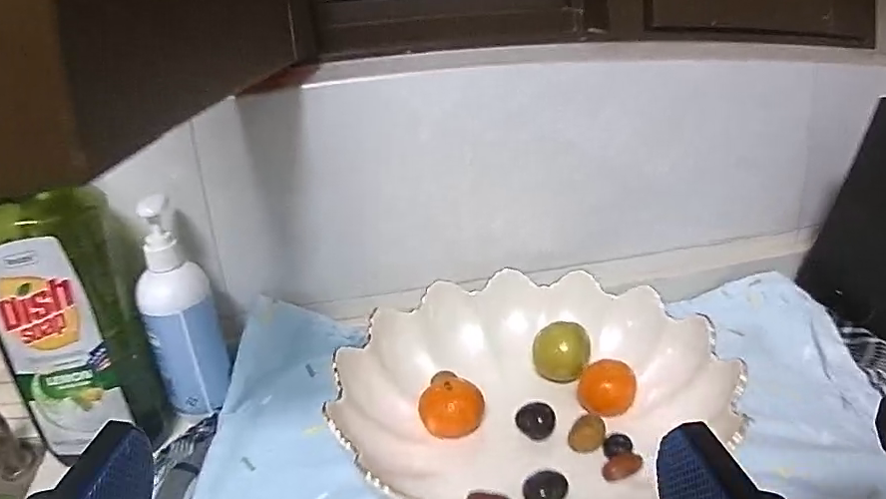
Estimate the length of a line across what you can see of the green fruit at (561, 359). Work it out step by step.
Real size ~ 4.9 cm
Edge pixels: (561, 321), (561, 383)
Size in the image = 383 - 321 = 62 px
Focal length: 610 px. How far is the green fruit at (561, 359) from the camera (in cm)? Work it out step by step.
Depth = focal length * real size / size in the image = 610 * 4.9 / 62 = 48.2 cm
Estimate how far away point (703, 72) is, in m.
0.49
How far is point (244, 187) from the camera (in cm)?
48.1
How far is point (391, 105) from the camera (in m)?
0.47
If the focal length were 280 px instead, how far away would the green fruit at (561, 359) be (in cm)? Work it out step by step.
Depth = focal length * real size / size in the image = 280 * 4.9 / 62 = 22.1 cm
